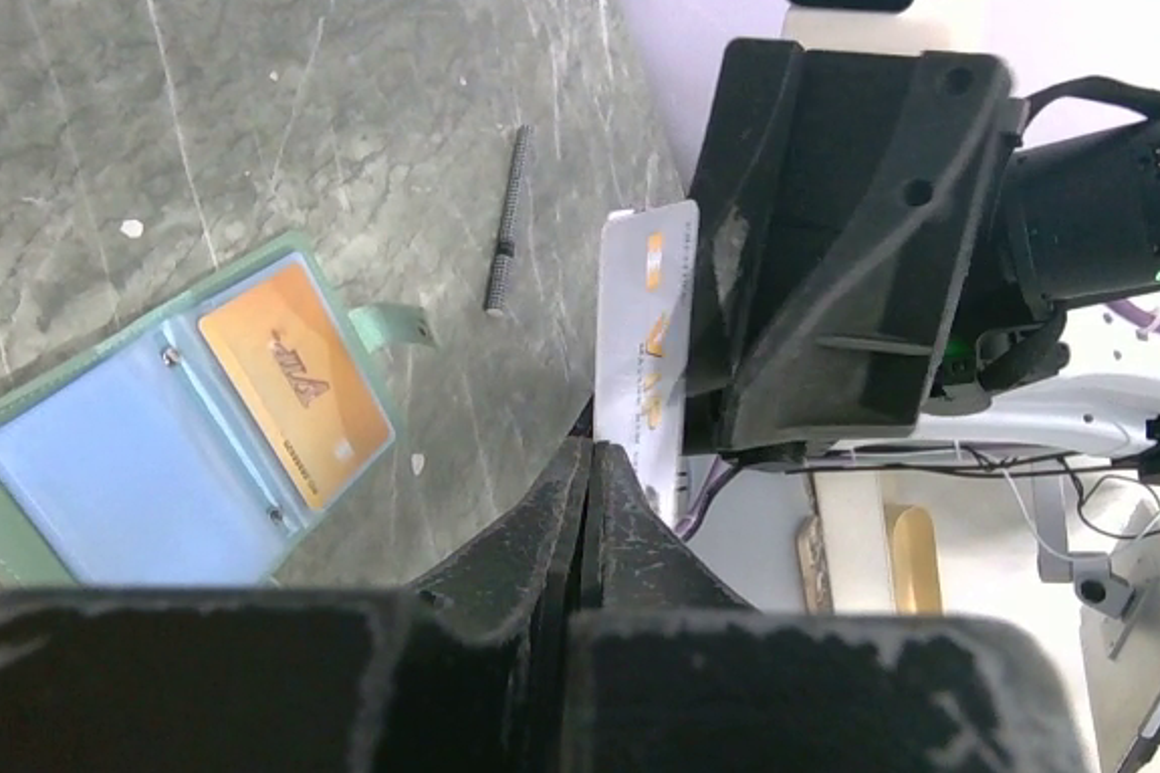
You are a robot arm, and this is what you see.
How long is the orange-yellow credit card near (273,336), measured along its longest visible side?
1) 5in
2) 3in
2
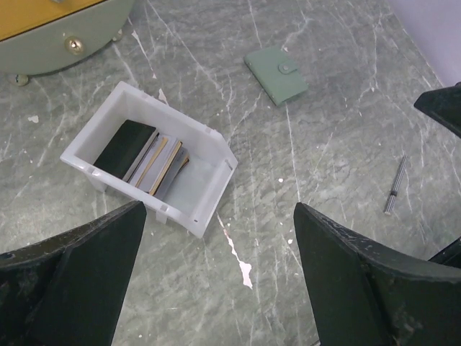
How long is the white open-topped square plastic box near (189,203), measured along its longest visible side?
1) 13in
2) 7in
2
